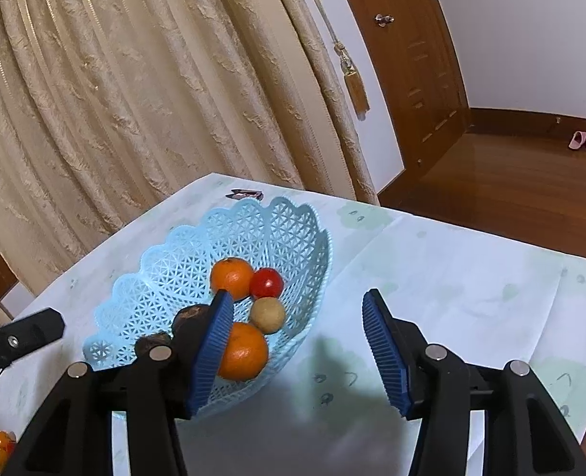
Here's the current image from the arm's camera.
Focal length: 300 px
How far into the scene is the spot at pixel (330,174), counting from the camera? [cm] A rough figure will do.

around 101 cm

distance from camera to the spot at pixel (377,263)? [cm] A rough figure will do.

around 22 cm

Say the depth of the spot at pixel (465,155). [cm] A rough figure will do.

around 172 cm

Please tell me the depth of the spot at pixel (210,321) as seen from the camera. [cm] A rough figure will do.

around 10 cm

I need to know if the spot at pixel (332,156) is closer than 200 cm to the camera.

yep

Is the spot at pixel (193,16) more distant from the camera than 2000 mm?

nope

